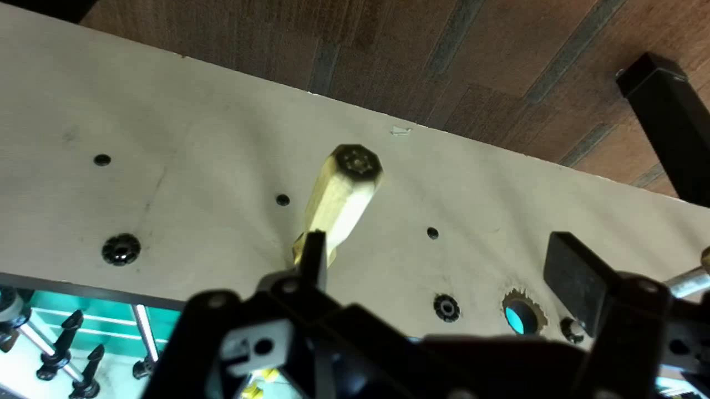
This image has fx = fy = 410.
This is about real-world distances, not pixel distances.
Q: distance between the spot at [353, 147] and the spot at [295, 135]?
23.5 cm
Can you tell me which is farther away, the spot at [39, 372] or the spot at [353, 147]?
the spot at [39, 372]
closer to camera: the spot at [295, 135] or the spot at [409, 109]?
the spot at [295, 135]
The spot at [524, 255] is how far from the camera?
48.7 cm
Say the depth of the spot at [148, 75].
44.2 cm
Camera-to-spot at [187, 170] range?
39.2 cm
